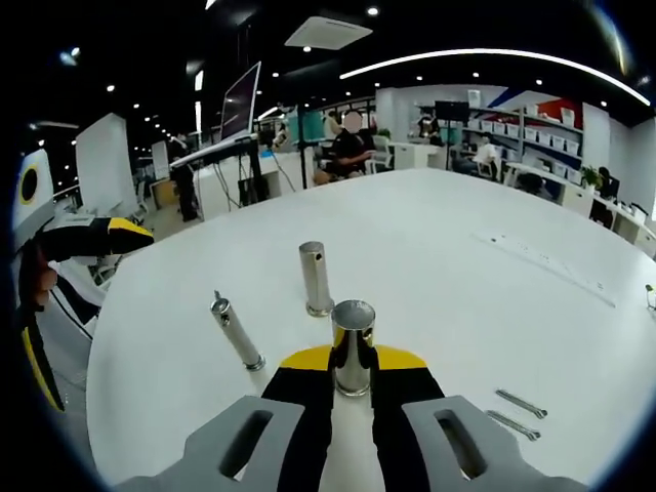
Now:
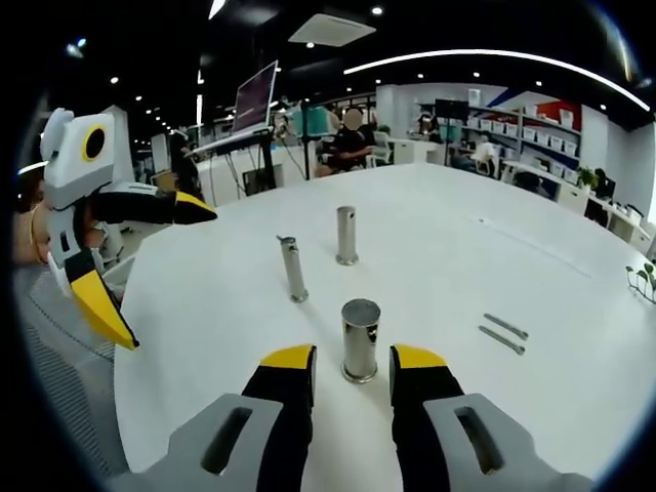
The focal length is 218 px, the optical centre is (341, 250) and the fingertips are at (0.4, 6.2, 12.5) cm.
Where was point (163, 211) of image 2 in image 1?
[100, 242]
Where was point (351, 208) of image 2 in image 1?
[317, 246]
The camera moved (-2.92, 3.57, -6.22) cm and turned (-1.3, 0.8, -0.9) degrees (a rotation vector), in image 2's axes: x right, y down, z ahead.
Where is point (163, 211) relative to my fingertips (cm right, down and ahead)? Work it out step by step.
In image 1: (100, 242)
Lens distortion: too large to triangulate
Estimated depth ≈ 14.5 cm
Right of the camera ≈ -16.0 cm
Down from the camera ≈ -3.5 cm
Offset = (right, down, depth) − fingertips = (-16.0, -3.5, 14.5) − (0.4, 6.2, 12.5) = (-16.4, -9.7, 2.0) cm
Between the fingers? no
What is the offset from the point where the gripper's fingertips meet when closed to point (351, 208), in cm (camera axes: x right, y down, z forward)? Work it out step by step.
In image 1: (317, 246)
Lens distortion: small
Without the rotation = (317, 246) rotated by (1.3, -0.8, 0.9) degrees = (314, 241)
Shift in x = 314 − 351 = -37 px
Pixels from centre = 314 − 341 = -27 px
Depth = (focal length × move right − pixels from centre × move ahead) ÷ shift = (218 × (-2.92) − (-27) × (-6.22)) ÷ (-37) = (-636.56 − 167.94) ÷ (-37) = -804.5 ÷ (-37) = 21.7 cm
Right of the camera = (x − centre x) × depth ÷ focal length = (351 − 341) × 21.7 ÷ 218 = 1.0 cm
Down from the camera = (y − centre y) × depth ÷ focal length = (208 − 250) × 21.7 ÷ 218 = -4.2 cm
Offset = (right, down, depth) − fingertips = (1.0, -4.2, 21.7) − (0.4, 6.2, 12.5) = (0.6, -10.4, 9.2) cm
Between the fingers? no
